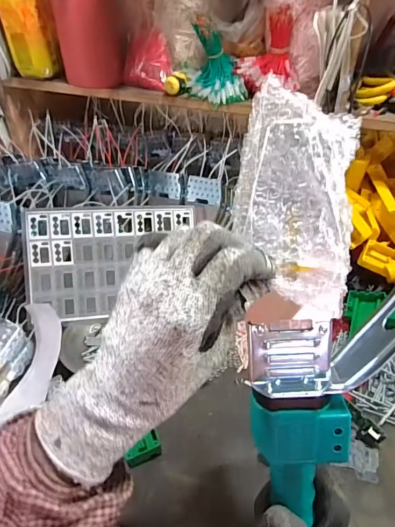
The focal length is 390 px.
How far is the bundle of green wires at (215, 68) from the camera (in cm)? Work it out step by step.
Opposite edges: (194, 23), (231, 103)
Real size ≈ 14.1 cm
Size in pixels = √((231 − 194)² + (103 − 23)²) = 88 px
Distance = focal length × real size ÷ size in pixels = 390 × 14.1 ÷ 88 = 62.5 cm
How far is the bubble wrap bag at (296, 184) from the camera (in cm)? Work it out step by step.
Opposite edges: (314, 102), (297, 317)
Real size ≈ 13.8 cm
Size in pixels = √((314 − 297)² + (317 − 102)²) = 216 px
Distance = focal length × real size ÷ size in pixels = 390 × 13.8 ÷ 216 = 24.9 cm
